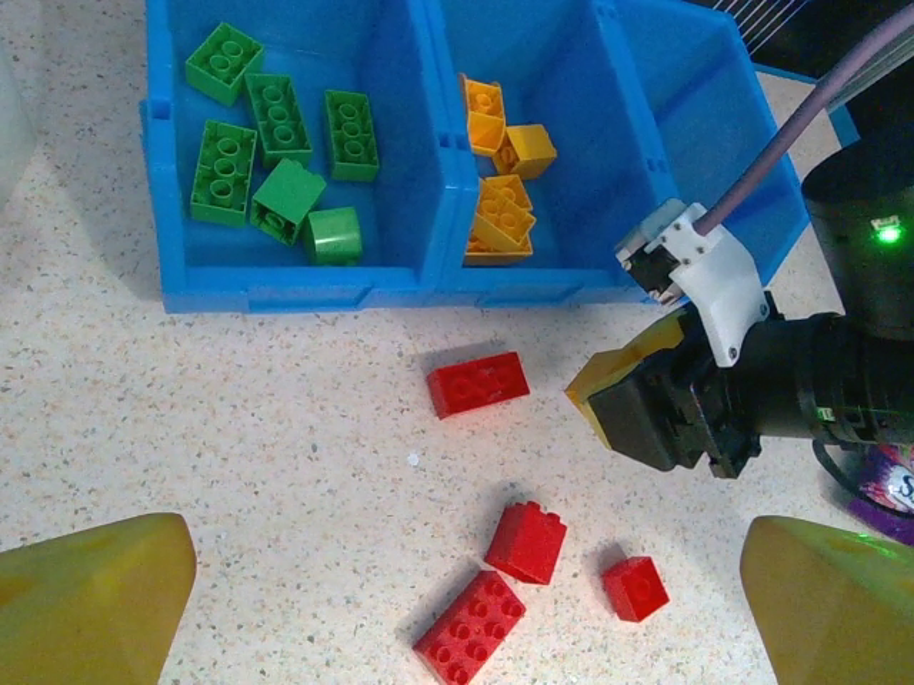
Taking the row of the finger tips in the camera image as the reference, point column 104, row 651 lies below it.
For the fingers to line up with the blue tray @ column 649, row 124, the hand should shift 0.127 m right.
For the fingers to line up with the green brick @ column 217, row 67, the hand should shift 0.173 m left.
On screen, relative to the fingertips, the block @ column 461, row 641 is lower.
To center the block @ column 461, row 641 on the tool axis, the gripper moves 0.001 m left and 0.224 m down.
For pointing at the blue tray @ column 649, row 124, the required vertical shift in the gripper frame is up.
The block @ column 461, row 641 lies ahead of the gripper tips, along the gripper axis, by 0.136 m.
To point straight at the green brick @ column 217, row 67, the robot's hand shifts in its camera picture up.
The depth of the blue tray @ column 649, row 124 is 0.388 m.
